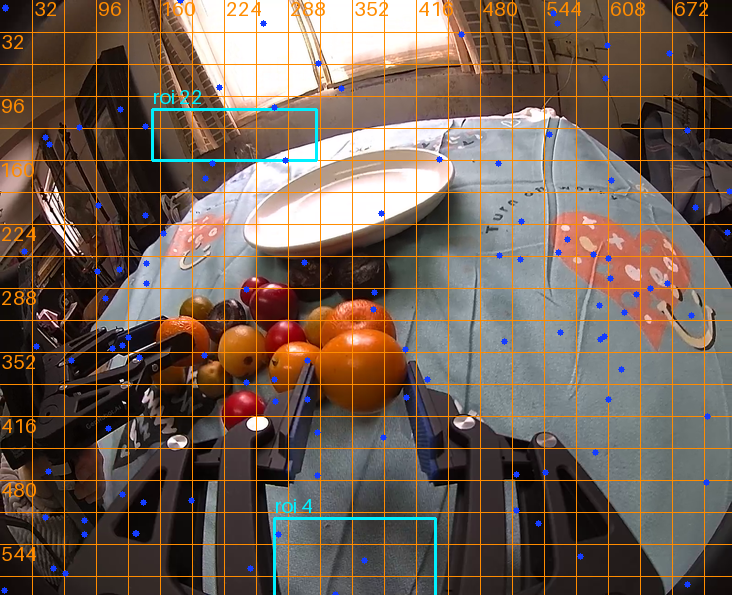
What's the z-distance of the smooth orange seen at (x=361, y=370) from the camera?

10.3cm.

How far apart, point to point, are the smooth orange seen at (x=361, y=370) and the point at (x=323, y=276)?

13.7cm.

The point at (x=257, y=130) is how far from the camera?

107.2cm.

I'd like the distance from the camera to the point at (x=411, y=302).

19.7cm.

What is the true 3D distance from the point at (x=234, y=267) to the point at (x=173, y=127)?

151.1cm.

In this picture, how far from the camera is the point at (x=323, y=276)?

22.8cm.

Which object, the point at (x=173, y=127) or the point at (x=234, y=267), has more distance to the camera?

The point at (x=173, y=127).

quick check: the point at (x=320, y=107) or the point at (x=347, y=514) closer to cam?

The point at (x=347, y=514).

